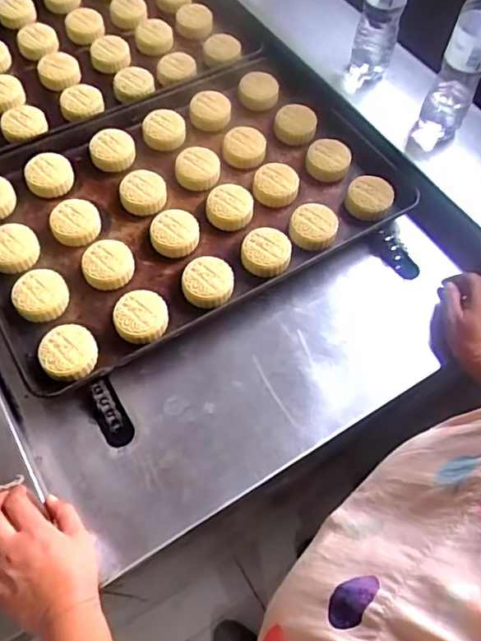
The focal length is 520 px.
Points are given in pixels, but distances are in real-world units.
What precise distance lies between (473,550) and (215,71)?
2.872 ft

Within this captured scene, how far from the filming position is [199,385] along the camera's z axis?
65.7cm

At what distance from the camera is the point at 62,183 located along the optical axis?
0.75 m

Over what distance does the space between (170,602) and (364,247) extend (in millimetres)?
998

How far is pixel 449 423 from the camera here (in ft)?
1.29

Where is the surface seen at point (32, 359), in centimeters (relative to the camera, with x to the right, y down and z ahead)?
(-25.5, 4.7, 63.2)

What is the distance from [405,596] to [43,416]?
492 mm

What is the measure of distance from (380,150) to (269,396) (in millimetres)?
424

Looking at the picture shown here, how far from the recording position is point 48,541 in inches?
18.50

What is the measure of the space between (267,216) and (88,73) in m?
0.44

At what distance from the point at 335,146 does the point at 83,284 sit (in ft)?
1.46

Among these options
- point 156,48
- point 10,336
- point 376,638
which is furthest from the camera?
point 156,48

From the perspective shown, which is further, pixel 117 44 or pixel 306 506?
pixel 306 506

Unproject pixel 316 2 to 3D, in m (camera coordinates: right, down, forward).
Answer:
(0.145, -0.608, 0.990)

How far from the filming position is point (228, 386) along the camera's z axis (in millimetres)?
659

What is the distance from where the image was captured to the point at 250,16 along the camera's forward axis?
37.46 inches

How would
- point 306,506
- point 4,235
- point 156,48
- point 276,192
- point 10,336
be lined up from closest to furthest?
point 10,336 < point 4,235 < point 276,192 < point 156,48 < point 306,506

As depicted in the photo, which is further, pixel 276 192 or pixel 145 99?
pixel 145 99

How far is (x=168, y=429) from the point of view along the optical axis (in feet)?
2.06

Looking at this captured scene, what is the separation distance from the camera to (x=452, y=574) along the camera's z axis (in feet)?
0.84

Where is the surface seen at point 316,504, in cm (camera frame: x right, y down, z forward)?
(18.2, 44.0, 125.6)

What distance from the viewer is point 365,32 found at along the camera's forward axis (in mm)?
858

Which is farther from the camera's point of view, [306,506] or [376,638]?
[306,506]
